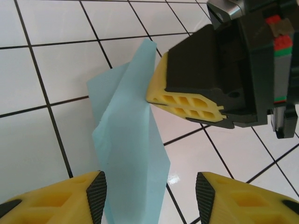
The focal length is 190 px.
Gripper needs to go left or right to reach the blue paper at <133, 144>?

Looks like left.

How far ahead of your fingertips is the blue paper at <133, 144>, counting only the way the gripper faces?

6.3 cm ahead.

